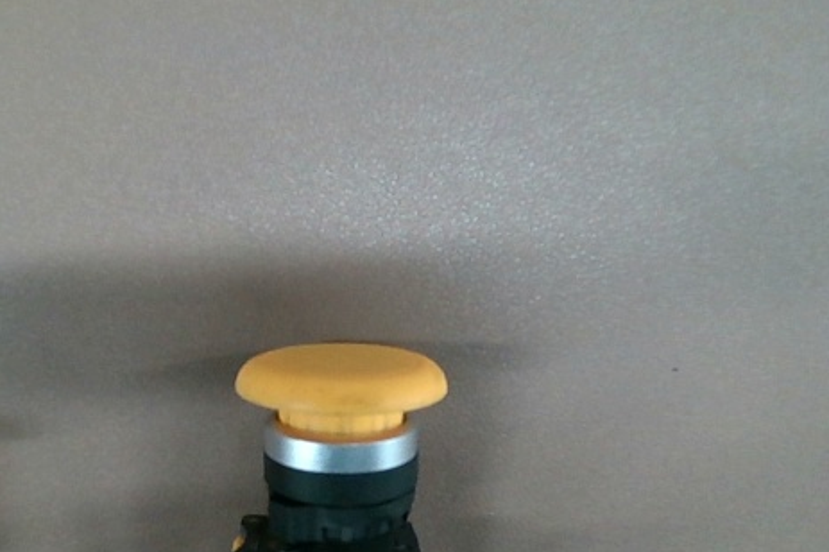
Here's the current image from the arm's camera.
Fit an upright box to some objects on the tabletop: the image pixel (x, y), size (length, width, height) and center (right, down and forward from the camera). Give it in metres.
yellow push button switch: [337, 391], [0.039, 0.016, 0.024], [-0.015, 0.022, 0.136] m

